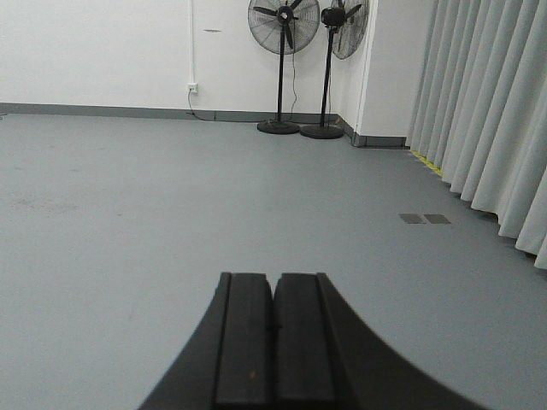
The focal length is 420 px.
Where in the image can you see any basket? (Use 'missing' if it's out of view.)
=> missing
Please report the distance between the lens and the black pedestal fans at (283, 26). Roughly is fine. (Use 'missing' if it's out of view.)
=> 3.5 m
